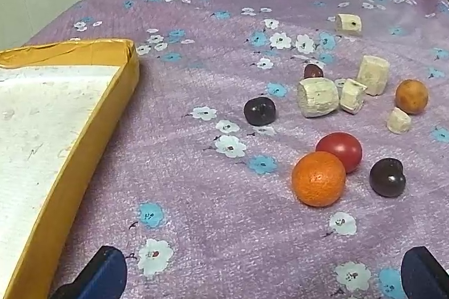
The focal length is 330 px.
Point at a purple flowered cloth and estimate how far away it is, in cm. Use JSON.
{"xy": [214, 272], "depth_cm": 16.9}
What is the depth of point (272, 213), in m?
0.201
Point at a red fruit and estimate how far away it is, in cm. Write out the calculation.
Position in the image: (340, 150)
Edges: (324, 136), (360, 162)
Apparent span = sqrt((360 - 324)^2 + (162 - 136)^2) = 44 px
Physical span ≈ 3.1 cm
Distance = focal length * physical span / apparent span = 330 * 3.1 / 44 = 23.2 cm
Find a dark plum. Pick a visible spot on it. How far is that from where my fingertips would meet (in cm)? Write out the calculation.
Where the fingertips would meet: at (264, 238), depth ≈ 13.1 cm
Dark plum: at (386, 176), depth ≈ 20.5 cm
Ahead = object depth - fingertip depth = 20.5 - 13.1 = 7.4 cm
Right of the fingertips ≈ 8.0 cm
Down from the fingertips ≈ -1.9 cm
Total distance = sqrt(ahead^2 + right^2 + down^2) = sqrt(7.4^2 + 8.0^2 + (-1.9)^2) = 11.1 cm
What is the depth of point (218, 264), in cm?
17.3
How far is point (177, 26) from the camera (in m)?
0.418
